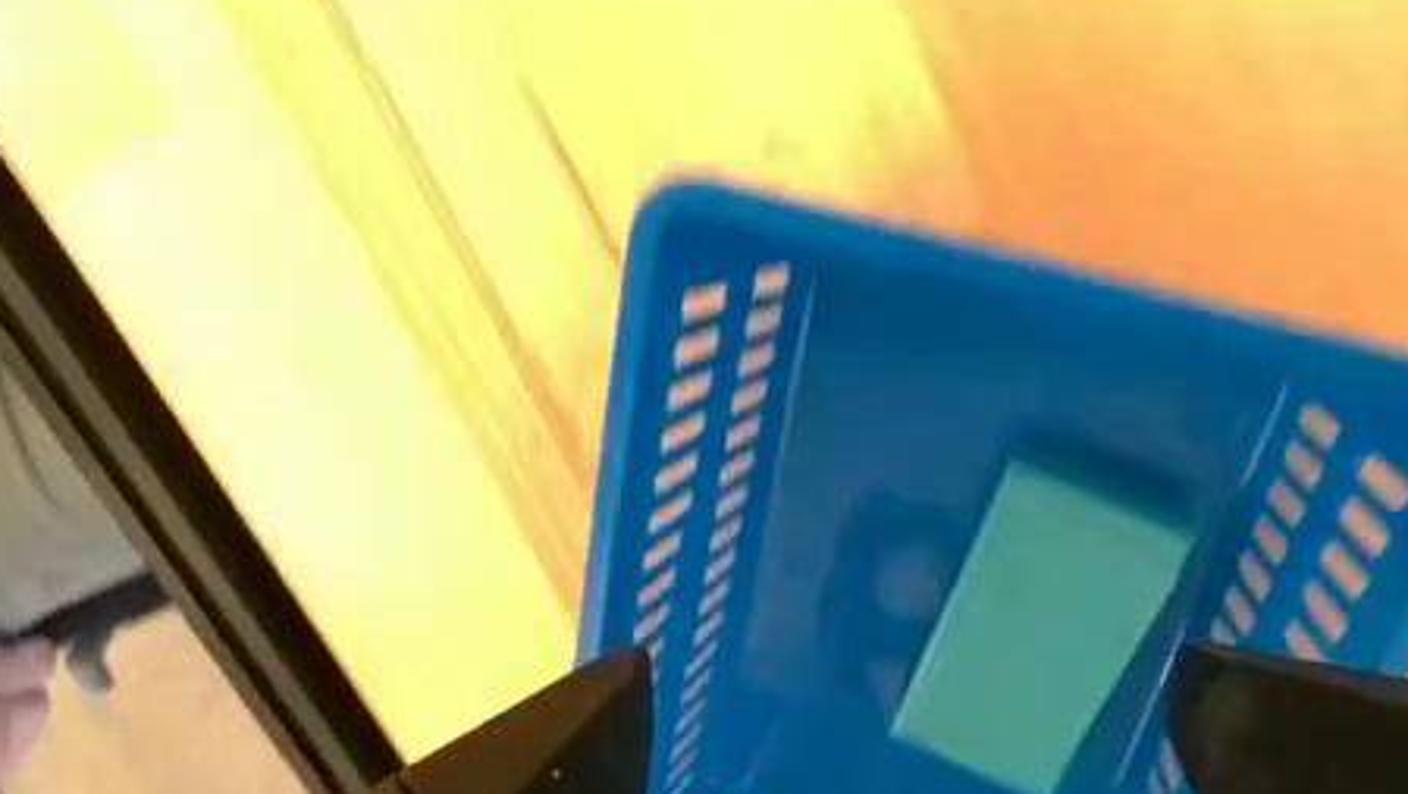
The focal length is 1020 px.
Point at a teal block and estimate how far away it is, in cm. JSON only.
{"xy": [1039, 626], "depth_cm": 18.2}
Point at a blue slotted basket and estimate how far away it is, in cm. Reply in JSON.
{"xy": [744, 591], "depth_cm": 21.0}
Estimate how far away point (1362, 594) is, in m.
0.140
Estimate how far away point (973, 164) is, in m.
0.175
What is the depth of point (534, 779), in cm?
7.4
